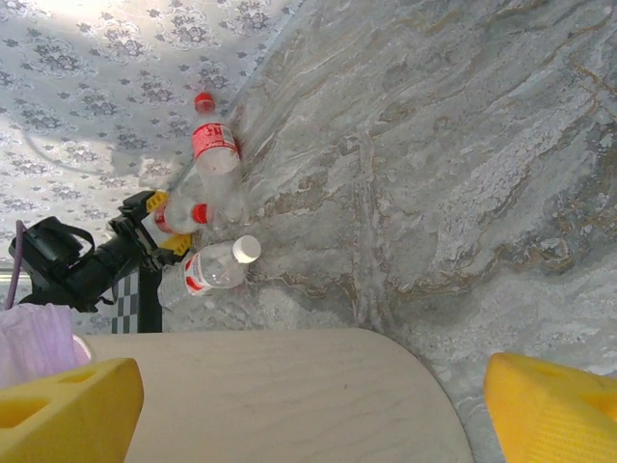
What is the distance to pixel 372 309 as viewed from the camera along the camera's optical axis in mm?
358

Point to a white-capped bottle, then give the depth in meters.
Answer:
(214,269), 0.485 meters

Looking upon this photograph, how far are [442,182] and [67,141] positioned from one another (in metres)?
0.591

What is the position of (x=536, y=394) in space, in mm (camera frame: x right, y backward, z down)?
(45, -74, 32)

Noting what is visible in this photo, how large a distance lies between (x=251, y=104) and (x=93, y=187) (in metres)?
0.378

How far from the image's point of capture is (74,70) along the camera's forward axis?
50.7cm

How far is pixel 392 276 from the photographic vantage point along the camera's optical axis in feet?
1.130

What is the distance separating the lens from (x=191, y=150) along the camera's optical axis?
27.74 inches

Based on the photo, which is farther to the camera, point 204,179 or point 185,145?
point 185,145

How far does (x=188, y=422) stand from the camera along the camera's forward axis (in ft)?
0.540

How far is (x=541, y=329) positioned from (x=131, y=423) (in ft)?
0.846

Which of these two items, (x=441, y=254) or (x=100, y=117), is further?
(x=100, y=117)

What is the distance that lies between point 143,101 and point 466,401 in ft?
1.910

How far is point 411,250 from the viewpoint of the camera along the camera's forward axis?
0.333 metres

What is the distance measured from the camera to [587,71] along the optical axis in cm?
24.5

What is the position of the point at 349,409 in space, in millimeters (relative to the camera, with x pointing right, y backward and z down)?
(24, -226, 107)

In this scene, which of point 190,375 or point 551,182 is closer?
point 190,375

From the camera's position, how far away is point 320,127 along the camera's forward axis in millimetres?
436
